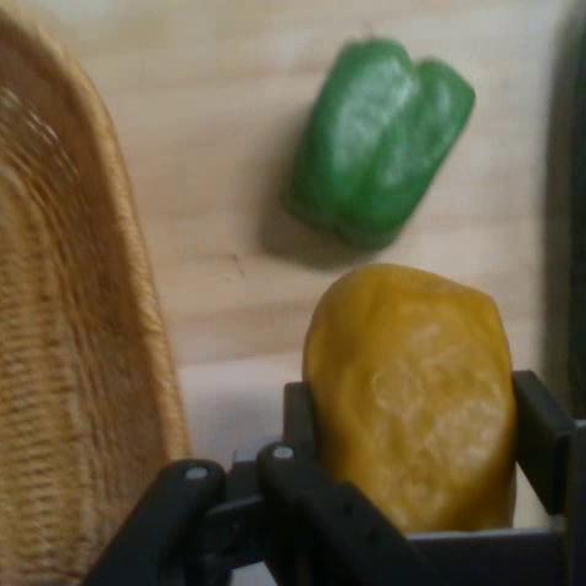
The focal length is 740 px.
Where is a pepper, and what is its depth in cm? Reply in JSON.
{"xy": [390, 115], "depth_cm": 30.1}
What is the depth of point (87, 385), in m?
0.317
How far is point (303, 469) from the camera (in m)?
0.126
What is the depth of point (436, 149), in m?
0.303
